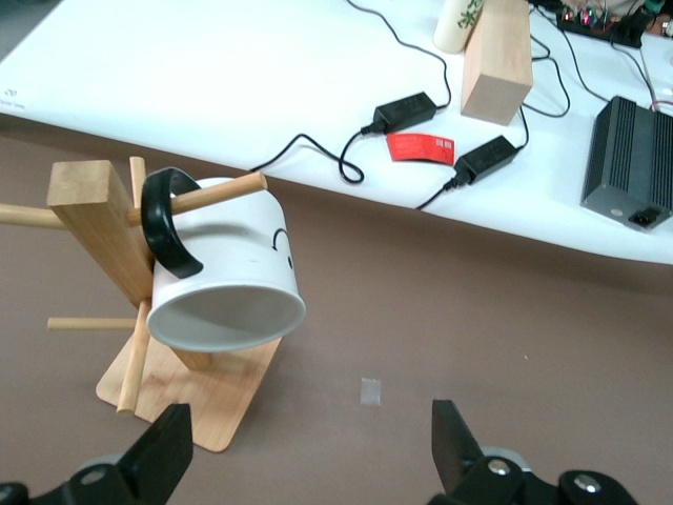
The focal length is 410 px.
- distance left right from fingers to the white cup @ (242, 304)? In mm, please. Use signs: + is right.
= -61
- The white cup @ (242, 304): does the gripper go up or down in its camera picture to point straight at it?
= up
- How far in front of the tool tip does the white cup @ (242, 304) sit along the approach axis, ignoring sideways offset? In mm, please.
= 136
